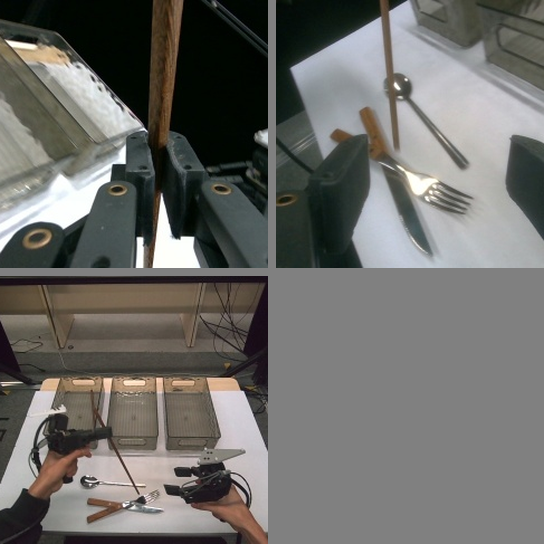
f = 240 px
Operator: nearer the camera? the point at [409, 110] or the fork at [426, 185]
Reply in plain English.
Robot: Pretty sure it's the fork at [426, 185].
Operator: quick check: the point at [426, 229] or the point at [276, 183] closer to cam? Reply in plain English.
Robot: The closer one is the point at [426, 229].
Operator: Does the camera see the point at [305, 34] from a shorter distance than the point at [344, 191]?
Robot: Nope.
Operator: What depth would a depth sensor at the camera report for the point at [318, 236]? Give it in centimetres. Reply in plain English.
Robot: About 6.5 centimeters from the camera.
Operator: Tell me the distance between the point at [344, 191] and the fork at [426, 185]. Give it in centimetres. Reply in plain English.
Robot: ~16.6 centimeters
